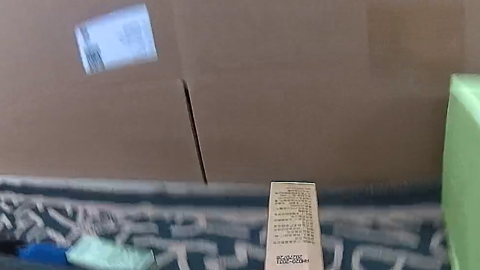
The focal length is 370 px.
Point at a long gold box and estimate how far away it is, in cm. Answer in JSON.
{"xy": [292, 230], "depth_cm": 14.4}
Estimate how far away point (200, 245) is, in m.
0.235
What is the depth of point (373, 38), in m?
0.240
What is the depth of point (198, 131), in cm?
29.7
